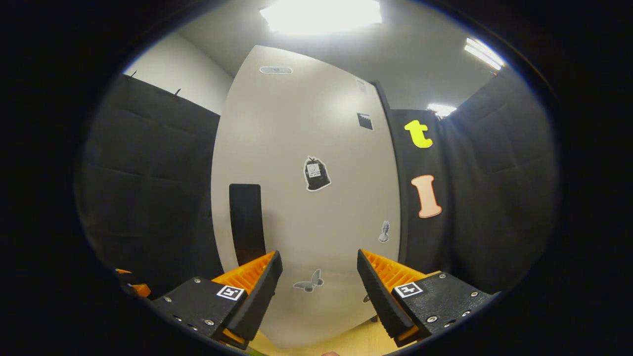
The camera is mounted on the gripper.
The straight-line distance between the surface at <443, 230> and the surface at <404, 124> is 90.4 cm.
Measured from the camera, the surface at <197, 210> is 73.8 cm away.
The surface at <404, 124> sits 100.9 cm from the camera.
Along the depth axis, the surface at <404, 148> lies beyond the surface at <374, 249> by 68.8 cm.
In camera coordinates, the surface at <248, 284> has a depth of 8.2 cm.
The z-distance from the camera to the surface at <443, 230> is 70.5 cm.
The distance from the camera to the surface at <416, 120> is 99.3 cm.
